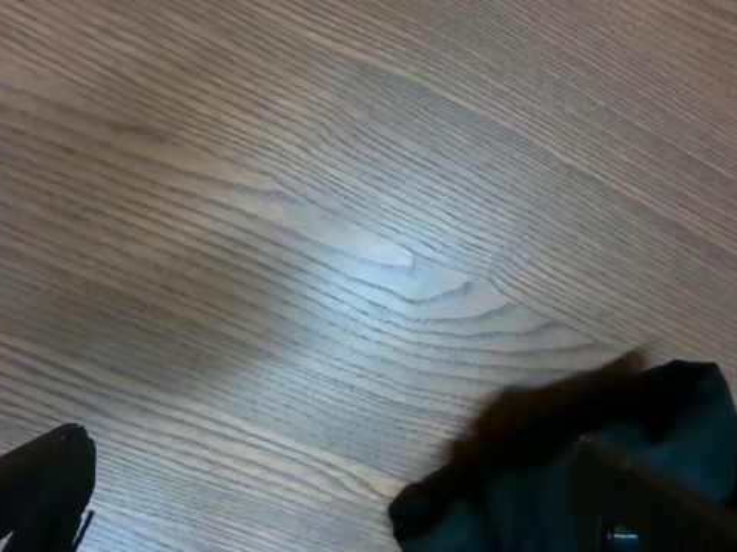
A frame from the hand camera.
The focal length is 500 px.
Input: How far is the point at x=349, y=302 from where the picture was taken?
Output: Approximately 10.9 inches
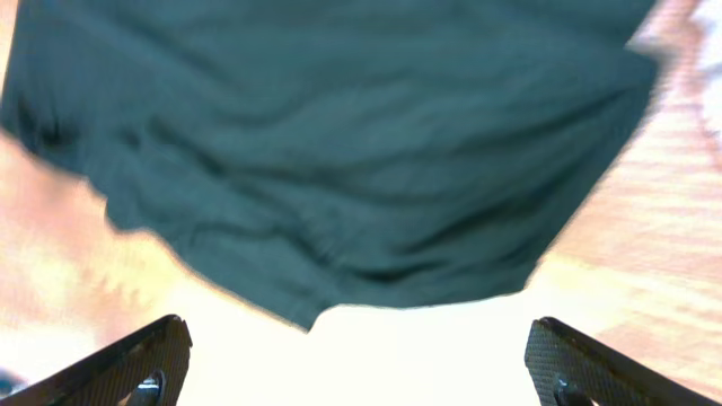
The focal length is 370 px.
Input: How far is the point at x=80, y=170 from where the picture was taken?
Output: Approximately 18.4 inches
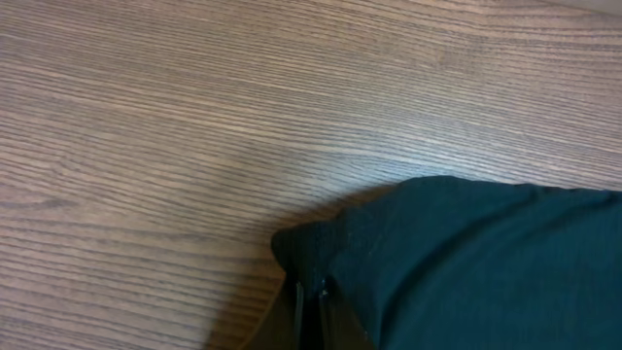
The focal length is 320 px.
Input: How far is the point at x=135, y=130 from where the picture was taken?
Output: Approximately 9.6 inches
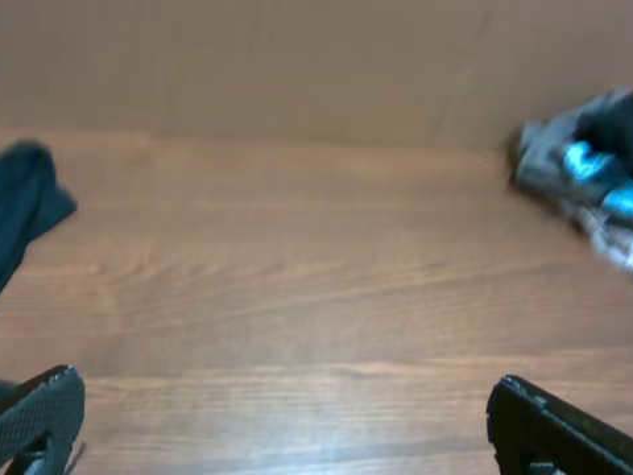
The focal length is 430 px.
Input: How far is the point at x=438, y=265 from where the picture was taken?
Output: Approximately 19.7 inches
